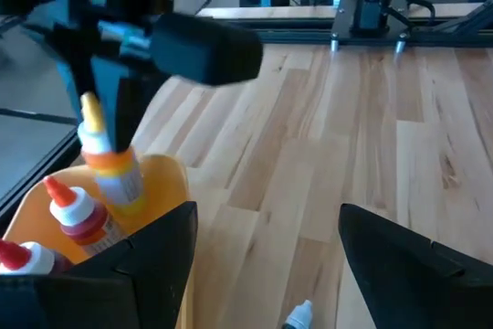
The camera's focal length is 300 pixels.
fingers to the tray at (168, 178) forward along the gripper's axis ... 153 mm.
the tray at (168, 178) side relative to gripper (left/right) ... Left.
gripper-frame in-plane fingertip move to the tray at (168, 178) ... Left: 83 mm, then down: 45 mm.
